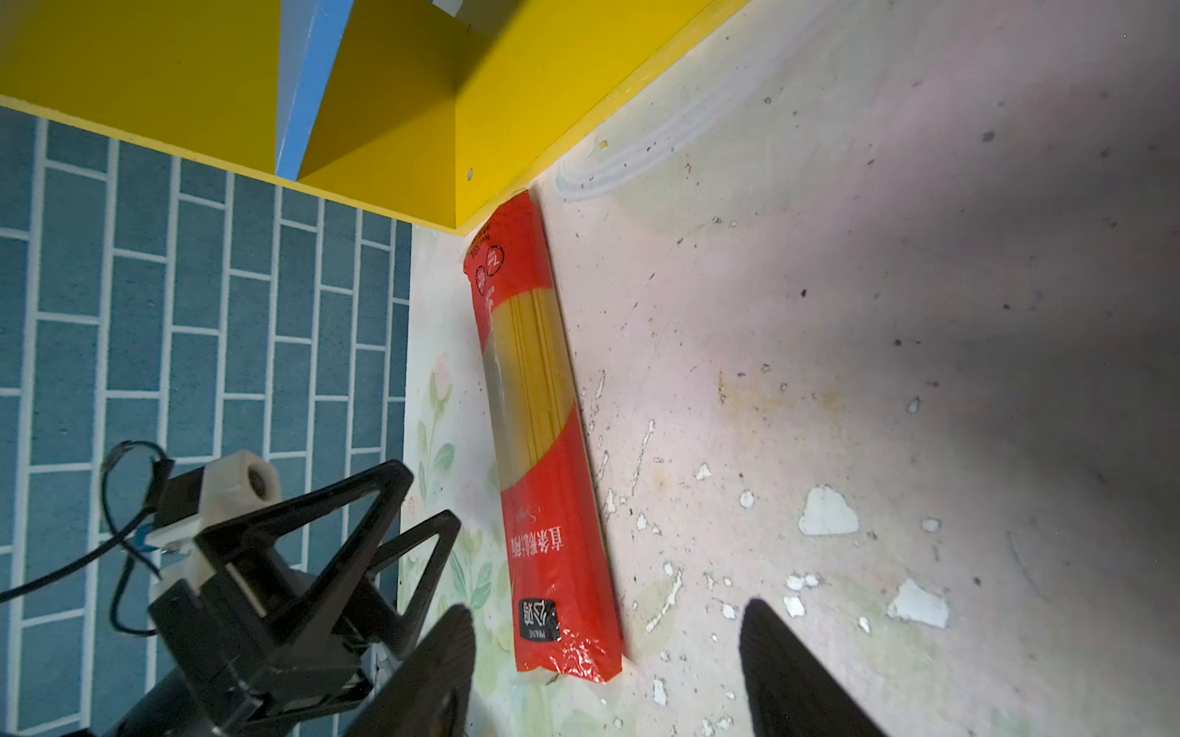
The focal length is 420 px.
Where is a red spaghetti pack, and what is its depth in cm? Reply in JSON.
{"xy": [542, 446], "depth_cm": 24.8}
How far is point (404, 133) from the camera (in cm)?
35.4
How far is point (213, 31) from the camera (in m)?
0.282
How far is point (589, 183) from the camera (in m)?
0.266
